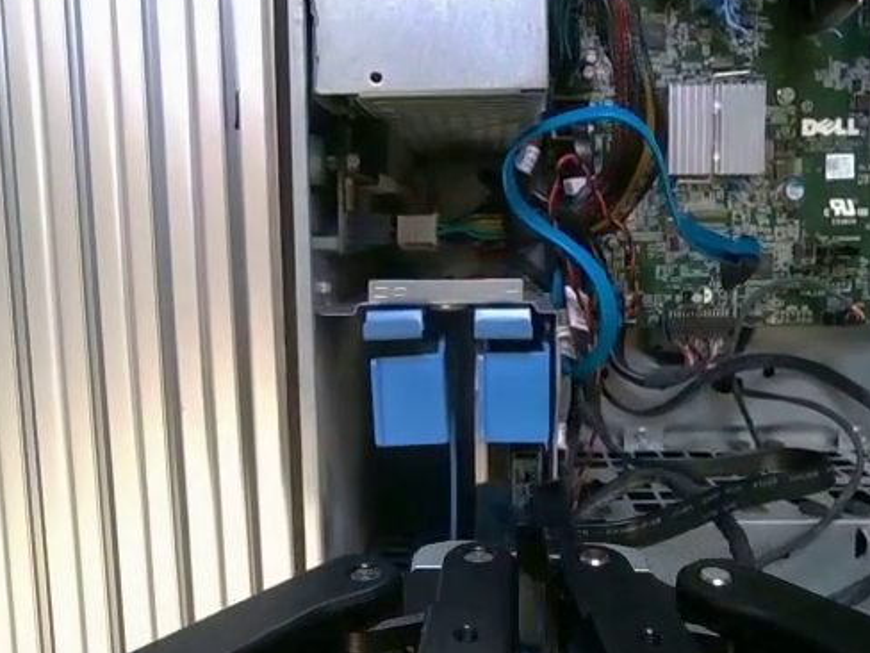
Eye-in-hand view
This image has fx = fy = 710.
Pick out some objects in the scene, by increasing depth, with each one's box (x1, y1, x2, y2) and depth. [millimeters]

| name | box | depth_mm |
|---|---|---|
| black cable | [733, 380, 866, 569] | 277 |
| silver heat sink | [665, 80, 768, 177] | 318 |
| black cable | [731, 277, 854, 350] | 331 |
| black cable | [608, 339, 699, 391] | 331 |

